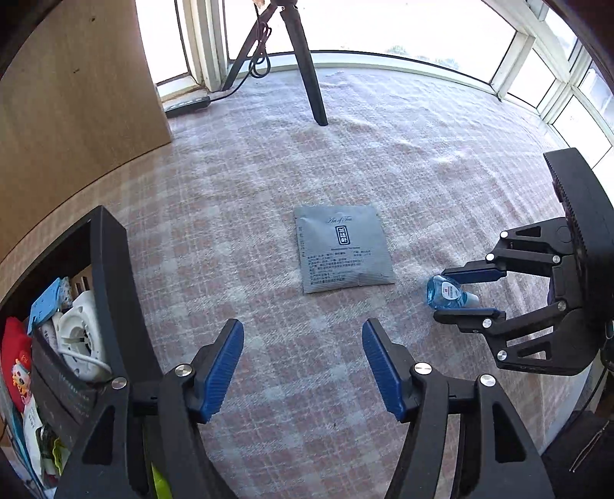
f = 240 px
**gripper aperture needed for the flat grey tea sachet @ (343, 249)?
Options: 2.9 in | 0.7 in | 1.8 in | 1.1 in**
2.9 in

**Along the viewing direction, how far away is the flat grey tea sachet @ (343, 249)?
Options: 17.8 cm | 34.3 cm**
17.8 cm

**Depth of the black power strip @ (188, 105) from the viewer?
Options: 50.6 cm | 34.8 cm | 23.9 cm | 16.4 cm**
23.9 cm

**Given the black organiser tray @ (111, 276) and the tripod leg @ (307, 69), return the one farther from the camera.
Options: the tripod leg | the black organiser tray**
the tripod leg

